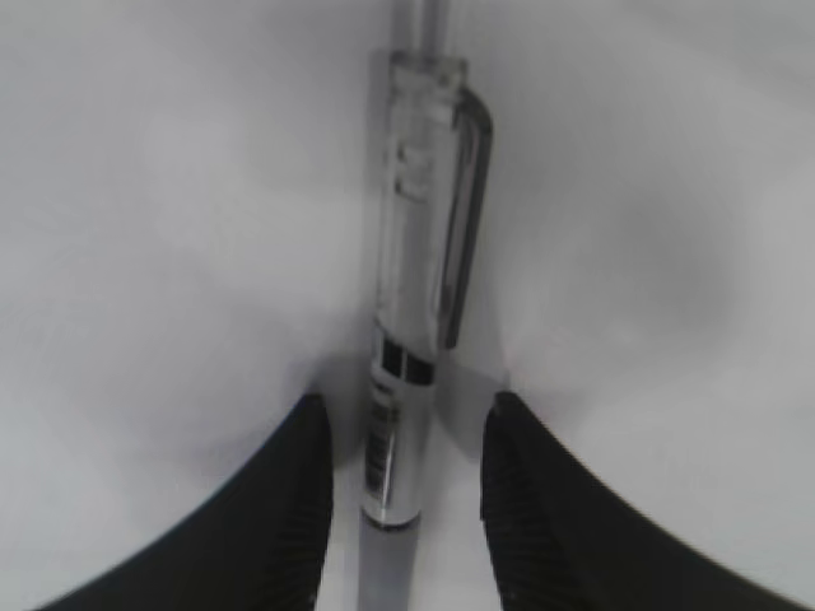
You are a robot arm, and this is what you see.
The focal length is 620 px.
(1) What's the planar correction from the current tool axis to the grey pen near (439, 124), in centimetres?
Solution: 0.5 cm right, 5.7 cm up
